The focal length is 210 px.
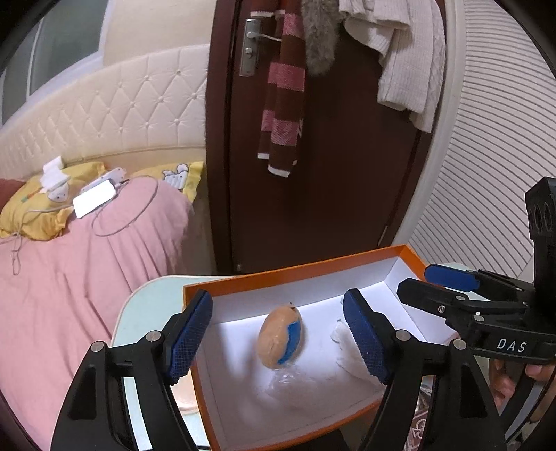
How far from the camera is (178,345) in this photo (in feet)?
0.221

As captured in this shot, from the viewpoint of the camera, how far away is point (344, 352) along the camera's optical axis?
6.84 inches

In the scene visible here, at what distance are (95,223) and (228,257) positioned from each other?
21.95 inches

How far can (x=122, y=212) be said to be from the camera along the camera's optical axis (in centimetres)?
43.8

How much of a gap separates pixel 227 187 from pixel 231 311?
57.4cm

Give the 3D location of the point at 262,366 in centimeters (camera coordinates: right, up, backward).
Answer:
(-1.3, -11.3, -16.0)

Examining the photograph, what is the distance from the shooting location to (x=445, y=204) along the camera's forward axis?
593 millimetres

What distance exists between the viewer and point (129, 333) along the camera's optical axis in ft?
0.525

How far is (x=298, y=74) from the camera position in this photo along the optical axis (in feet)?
1.356

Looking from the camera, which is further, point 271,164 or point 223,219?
point 223,219

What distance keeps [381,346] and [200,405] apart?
96 millimetres

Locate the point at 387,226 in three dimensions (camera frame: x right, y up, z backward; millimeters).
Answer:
(474, 38, -836)

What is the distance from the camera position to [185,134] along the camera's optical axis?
560mm

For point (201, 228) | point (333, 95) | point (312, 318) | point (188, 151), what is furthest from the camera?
point (201, 228)

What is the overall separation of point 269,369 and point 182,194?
50.6 centimetres

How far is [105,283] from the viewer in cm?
28.3

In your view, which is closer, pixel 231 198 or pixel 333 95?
pixel 333 95

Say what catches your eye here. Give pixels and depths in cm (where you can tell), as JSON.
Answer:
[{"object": "dark brown door", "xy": [348, 156], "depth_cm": 64.8}, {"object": "orange box", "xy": [295, 269], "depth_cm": 17.4}, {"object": "pale green table", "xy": [153, 295], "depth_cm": 20.2}, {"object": "pink cover", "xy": [69, 264]}]
